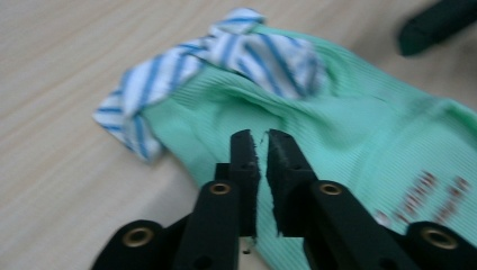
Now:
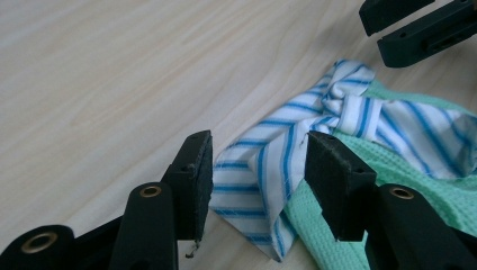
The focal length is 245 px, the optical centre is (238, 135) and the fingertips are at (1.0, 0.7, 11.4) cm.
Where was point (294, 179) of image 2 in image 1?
[152, 95]
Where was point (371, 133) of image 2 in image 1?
[232, 62]
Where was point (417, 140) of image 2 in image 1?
[273, 68]
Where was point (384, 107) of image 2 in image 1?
[245, 40]
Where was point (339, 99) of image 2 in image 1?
[216, 37]
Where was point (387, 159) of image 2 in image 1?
[247, 87]
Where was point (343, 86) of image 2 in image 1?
[224, 26]
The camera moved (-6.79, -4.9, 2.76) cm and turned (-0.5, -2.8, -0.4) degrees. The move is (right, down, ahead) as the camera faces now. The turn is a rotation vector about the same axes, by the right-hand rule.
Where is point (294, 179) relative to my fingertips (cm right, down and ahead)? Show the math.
Same point in image 1: (152, 95)
Lens distortion: small
With the camera's turn undone = (152, 95) rotated by (0.5, 2.8, 0.4) degrees = (165, 93)
Parallax in x = 165 − 294 = -129 px
Pixels from centre = 165 − 238 = -73 px
Depth = (focal length × move right − pixels from centre × move ahead) ÷ parallax = (245 × (-6.79) − (-73) × 2.76) ÷ (-129) = (-1663.55 − (-201.48)) ÷ (-129) = -1462.07 ÷ (-129) = 11.3 cm
Right of the camera = (x − centre x) × depth ÷ focal length = (294 − 238) × 11.3 ÷ 245 = 2.6 cm
Down from the camera = (y − centre y) × depth ÷ focal length = (179 − 135) × 11.3 ÷ 245 = 2.0 cm
From the fingertips = (right, down, depth) − fingertips = (2.6, 2.0, 11.3) − (1.0, 0.7, 11.4) = (1.6, 1.3, -0.1) cm
Would closing now pinch that exact spot? maybe
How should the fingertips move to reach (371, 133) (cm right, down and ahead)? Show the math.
Same point in image 1: (232, 62)
Lens distortion: small
With the camera's turn undone = (232, 62) rotated by (0.5, 2.8, 0.4) degrees = (244, 60)
Parallax in x = 244 − 371 = -127 px
Pixels from centre = 244 − 238 = 6 px
Depth = (focal length × move right − pixels from centre × move ahead) ÷ parallax = (245 × (-6.79) − 6 × 2.76) ÷ (-127) = (-1663.55 − 16.56) ÷ (-127) = -1680.11 ÷ (-127) = 13.2 cm
Right of the camera = (x − centre x) × depth ÷ focal length = (371 − 238) × 13.2 ÷ 245 = 7.2 cm
Down from the camera = (y − centre y) × depth ÷ focal length = (133 − 135) × 13.2 ÷ 245 = -0.1 cm
From the fingertips = (right, down, depth) − fingertips = (7.2, -0.1, 13.2) − (1.0, 0.7, 11.4) = (6.2, -0.8, 1.8) cm
Would closing now pinch that exact spot? no
